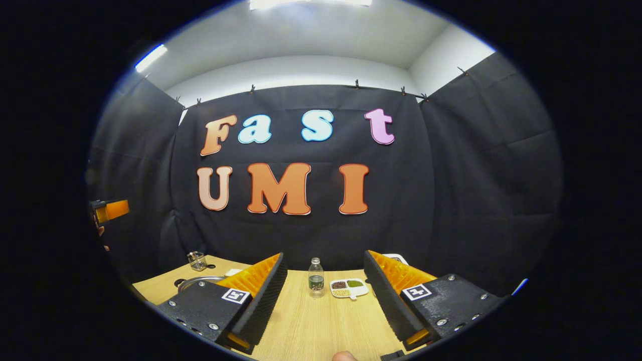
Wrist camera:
Give the depth of the spot at pixel column 419, row 133 relative to the camera. Reply in plain English.
Its depth is about 91.3 centimetres.
Tell me the distance from the viewpoint to the spot at pixel column 302, row 89. Reply in plain English.
Around 92.7 centimetres.
how far is the spot at pixel column 419, row 133 from the spot at pixel column 243, row 240 in real life
Reply in plain English.
Somewhere around 138.0 centimetres.
Where along the depth axis is the spot at pixel column 243, row 240, counting from the camera? Reply in plain English.
80.3 centimetres or so.
which of the spot at pixel column 265, row 143 and the spot at pixel column 255, row 77 does the camera see from farther away
Reply in plain English.
The spot at pixel column 255, row 77 is more distant.
Camera distance of the spot at pixel column 261, row 228? Reply in plain English.
It's roughly 81.3 centimetres from the lens.
